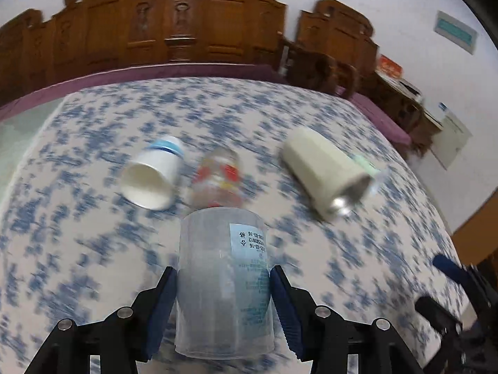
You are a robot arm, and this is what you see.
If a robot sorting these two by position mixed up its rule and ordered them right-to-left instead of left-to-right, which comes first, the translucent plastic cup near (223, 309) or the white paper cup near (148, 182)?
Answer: the translucent plastic cup
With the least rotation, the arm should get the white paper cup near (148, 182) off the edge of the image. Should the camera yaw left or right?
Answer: right
